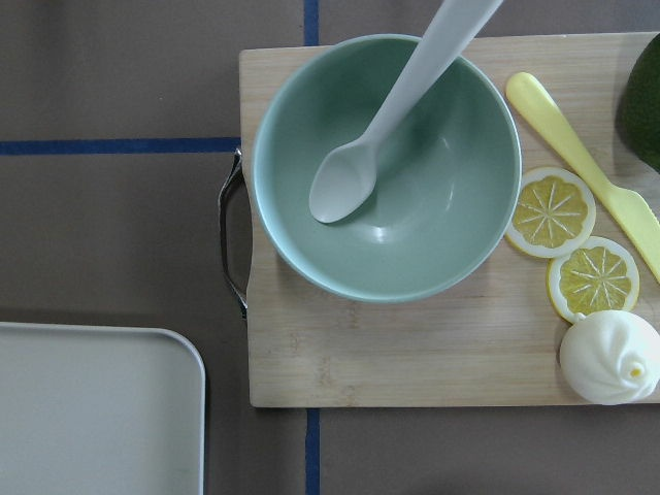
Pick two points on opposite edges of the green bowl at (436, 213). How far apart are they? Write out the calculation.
Real size ≈ 13.5 cm
Edge pixels: (264, 116), (507, 224)
Apparent size = √((507 − 264)² + (224 − 116)²) = 266 px
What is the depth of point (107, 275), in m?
0.341
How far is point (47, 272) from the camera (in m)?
0.343
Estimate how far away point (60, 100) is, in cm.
33.7
